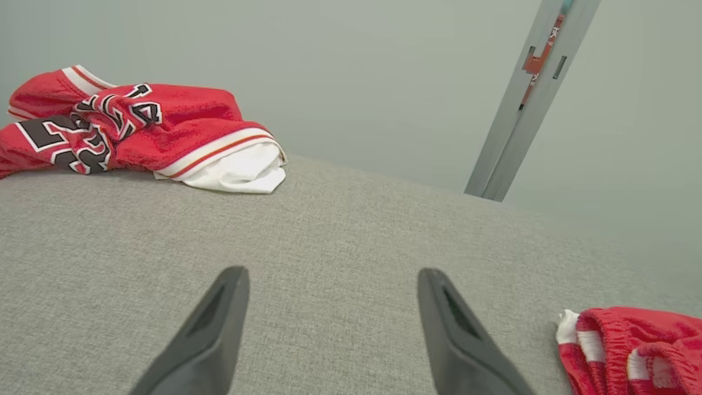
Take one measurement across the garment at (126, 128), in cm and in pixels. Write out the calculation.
Actual size ≈ 22.6 cm
Edge pixels: (4, 128), (265, 129)
Apparent size = √((265 − 4)² + (129 − 128)²) = 261 px
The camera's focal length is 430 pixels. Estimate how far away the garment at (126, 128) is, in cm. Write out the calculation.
Distance from the camera = focal length × actual size ÷ apparent size = 430 × 22.6 ÷ 261 = 37.2 cm
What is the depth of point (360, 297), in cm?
28.9
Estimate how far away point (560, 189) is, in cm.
75.7
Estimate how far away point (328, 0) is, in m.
0.646
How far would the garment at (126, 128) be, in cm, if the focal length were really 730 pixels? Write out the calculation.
Distance from the camera = focal length × actual size ÷ apparent size = 730 × 22.6 ÷ 261 = 63.2 cm
